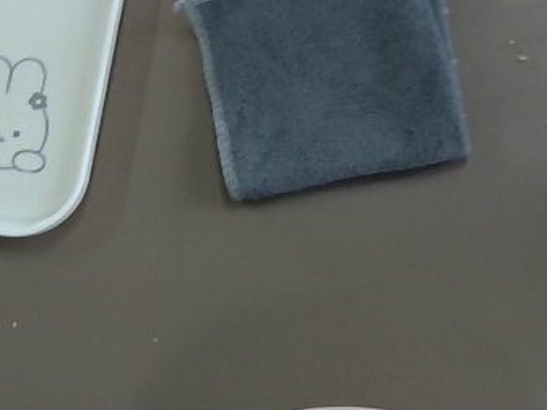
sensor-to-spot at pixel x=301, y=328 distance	36.5 cm
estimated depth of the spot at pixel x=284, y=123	37.8 cm
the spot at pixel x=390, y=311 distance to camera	35.7 cm
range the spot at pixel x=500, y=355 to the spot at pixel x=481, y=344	1.0 cm
